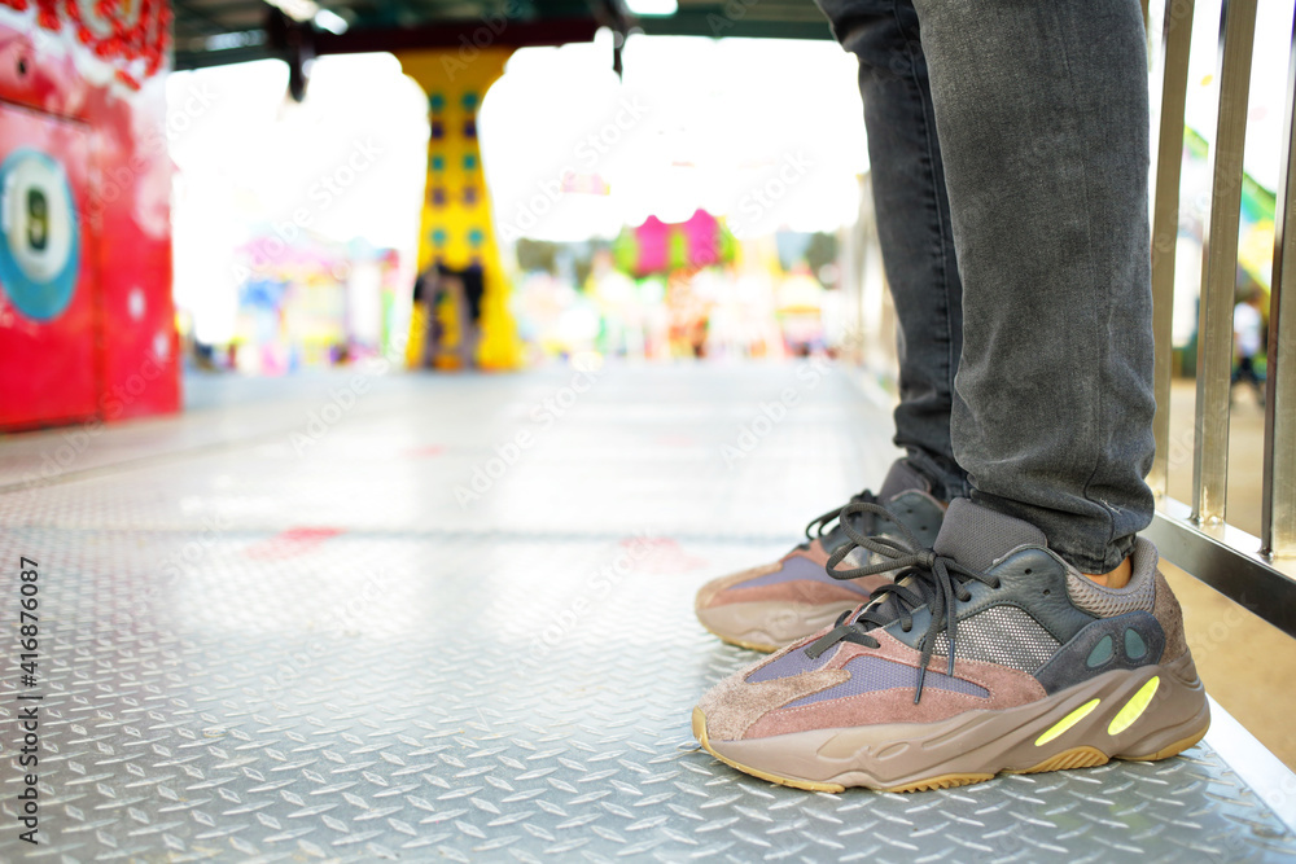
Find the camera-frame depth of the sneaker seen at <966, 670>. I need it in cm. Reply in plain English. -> The estimated depth of the sneaker seen at <966, 670> from the camera is 66.0 cm.
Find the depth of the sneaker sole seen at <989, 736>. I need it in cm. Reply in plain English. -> The estimated depth of the sneaker sole seen at <989, 736> from the camera is 64.4 cm.
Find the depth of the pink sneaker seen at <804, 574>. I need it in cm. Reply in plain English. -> The estimated depth of the pink sneaker seen at <804, 574> from the camera is 86.2 cm.
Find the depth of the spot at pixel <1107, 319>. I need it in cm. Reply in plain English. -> The estimated depth of the spot at pixel <1107, 319> from the camera is 64.9 cm.
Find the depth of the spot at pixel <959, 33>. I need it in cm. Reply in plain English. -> The estimated depth of the spot at pixel <959, 33> from the camera is 65.3 cm.
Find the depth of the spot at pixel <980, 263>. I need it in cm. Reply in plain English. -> The estimated depth of the spot at pixel <980, 263> from the camera is 66.9 cm.
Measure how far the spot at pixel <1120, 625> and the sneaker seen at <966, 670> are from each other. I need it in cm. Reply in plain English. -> The Euclidean distance from the spot at pixel <1120, 625> to the sneaker seen at <966, 670> measures 9.8 cm.
